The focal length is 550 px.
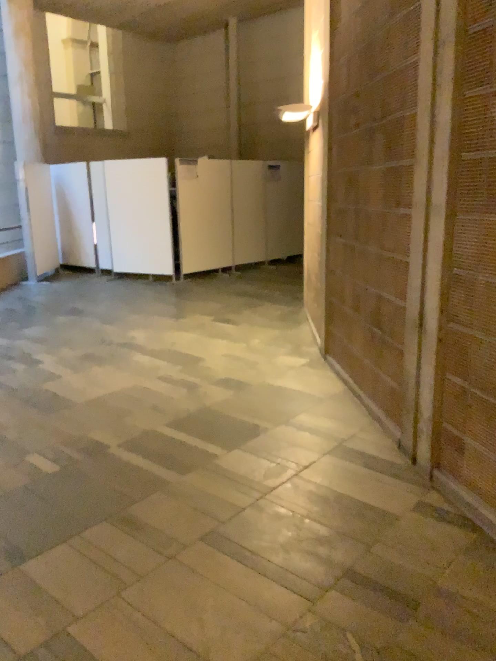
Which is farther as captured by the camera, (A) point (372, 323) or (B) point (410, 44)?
(A) point (372, 323)

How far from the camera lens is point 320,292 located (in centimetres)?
496

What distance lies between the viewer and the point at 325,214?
4742mm

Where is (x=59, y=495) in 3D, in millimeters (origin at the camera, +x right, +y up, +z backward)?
(-927, -854, -2740)

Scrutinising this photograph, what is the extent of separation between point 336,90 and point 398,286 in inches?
77.0

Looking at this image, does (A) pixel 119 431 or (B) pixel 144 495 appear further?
(A) pixel 119 431

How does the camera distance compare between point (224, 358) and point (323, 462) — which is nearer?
point (323, 462)

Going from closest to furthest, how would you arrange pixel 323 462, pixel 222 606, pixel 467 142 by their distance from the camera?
pixel 222 606 → pixel 467 142 → pixel 323 462

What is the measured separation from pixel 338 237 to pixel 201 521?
2614 mm

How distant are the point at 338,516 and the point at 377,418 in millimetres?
1144

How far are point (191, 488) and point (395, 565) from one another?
1.06m

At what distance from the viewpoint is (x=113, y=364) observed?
4676 millimetres

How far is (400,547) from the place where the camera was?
2312 millimetres

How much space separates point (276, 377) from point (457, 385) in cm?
192

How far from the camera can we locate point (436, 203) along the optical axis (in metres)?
2.62

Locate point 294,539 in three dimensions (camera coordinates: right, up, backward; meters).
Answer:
(0.20, -0.93, -2.37)

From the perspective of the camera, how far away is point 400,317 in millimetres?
3117

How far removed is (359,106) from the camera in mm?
3727

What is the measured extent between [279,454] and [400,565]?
3.41 ft

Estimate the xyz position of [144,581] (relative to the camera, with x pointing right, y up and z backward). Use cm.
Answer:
(-39, -99, -214)

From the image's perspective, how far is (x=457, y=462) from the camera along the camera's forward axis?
8.63 feet

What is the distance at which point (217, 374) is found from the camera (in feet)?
14.5

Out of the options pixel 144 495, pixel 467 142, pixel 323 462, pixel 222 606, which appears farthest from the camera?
pixel 323 462
